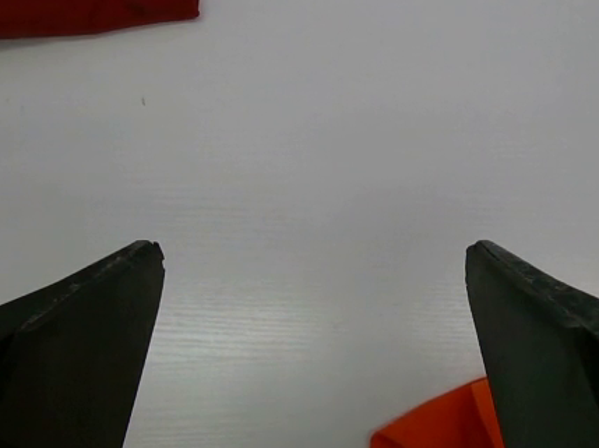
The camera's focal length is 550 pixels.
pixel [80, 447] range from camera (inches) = 4.3
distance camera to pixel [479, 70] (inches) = 14.8
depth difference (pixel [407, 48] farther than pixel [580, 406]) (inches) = 11.8
